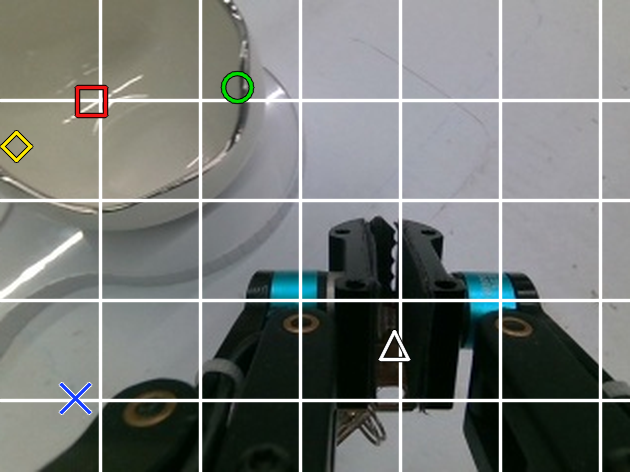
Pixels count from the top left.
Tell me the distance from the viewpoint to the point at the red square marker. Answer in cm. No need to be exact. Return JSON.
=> {"value_cm": 25}
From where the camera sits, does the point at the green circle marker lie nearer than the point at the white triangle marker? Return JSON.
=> {"value": false}
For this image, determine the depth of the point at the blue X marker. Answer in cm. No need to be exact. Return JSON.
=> {"value_cm": 22}
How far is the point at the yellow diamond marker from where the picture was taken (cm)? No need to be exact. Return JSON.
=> {"value_cm": 20}
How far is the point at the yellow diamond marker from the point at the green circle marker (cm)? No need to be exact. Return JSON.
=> {"value_cm": 10}
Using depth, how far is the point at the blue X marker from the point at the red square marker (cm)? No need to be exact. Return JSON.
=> {"value_cm": 16}
